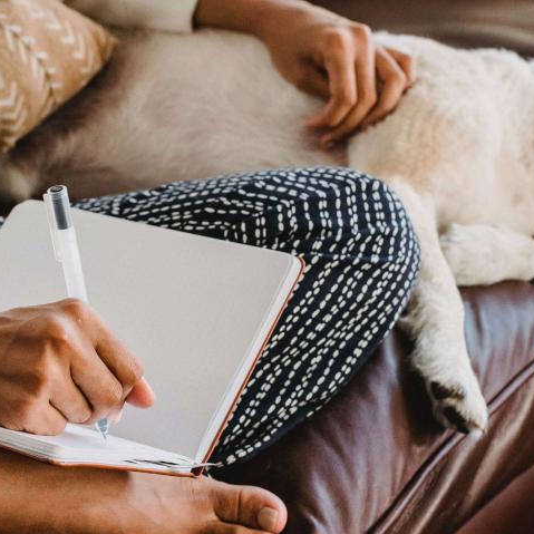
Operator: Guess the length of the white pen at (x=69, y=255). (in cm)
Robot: approximately 13.6 cm
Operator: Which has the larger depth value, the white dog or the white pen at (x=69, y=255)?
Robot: the white dog
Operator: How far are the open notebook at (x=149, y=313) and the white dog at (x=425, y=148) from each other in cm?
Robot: approximately 35.4 cm
